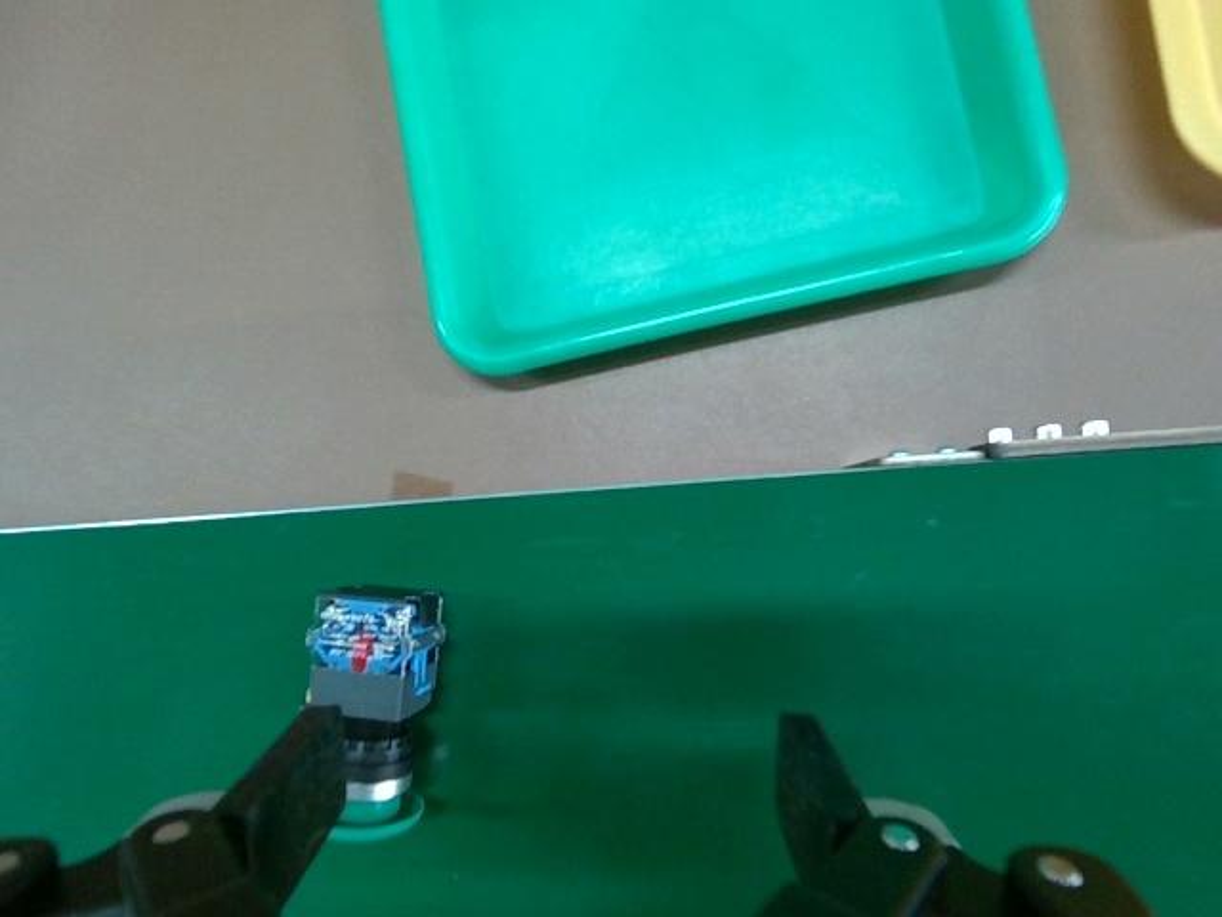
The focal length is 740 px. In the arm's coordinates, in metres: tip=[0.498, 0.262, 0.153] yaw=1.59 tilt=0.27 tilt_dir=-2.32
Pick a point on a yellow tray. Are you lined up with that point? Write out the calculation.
Yellow tray: pixel (1190, 67)
Spot straight below the gripper: (630, 656)
Gap right in the image: about 0.199 m
Gap up in the image: about 0.203 m
Image right, in the arm's axes = (cos(yaw), sin(yaw)) = (cos(1.59), sin(1.59)) = (-0.019, 1.000)
Image up, in the arm's axes = (-sin(yaw), cos(yaw)) = (-1.000, -0.019)
Move = gap right * image right + gap up * image up = 0.199 * (-0.019, 1.000) + 0.203 * (-1.000, -0.019) = (-0.207, 0.195) m
Goal = tip + move = (0.498, 0.262) + (-0.207, 0.195) = (0.291, 0.457) m
Distance to move = sqrt((-0.207)^2 + 0.195^2) = 0.284 m
Lined up (within 0.02 m)? 0.284 >= 0.02, so no
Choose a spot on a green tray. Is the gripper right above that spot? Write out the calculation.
Green tray: pixel (638, 170)
Spot straight below the gripper: (630, 656)
Gap right in the image: about -0.004 m
Gap up in the image: about 0.197 m
Image right, in the arm's axes = (cos(yaw), sin(yaw)) = (cos(1.59), sin(1.59)) = (-0.019, 1.000)
Image up, in the arm's axes = (-sin(yaw), cos(yaw)) = (-1.000, -0.019)
Move = gap right * image right + gap up * image up = -0.004 * (-0.019, 1.000) + 0.197 * (-1.000, -0.019) = (-0.197, -0.008) m
Goal = tip + move = (0.498, 0.262) + (-0.197, -0.008) = (0.301, 0.254) m
Distance to move = sqrt((-0.197)^2 + (-0.008)^2) = 0.197 m
Lined up (within 0.02 m)? 0.197 >= 0.02, so no
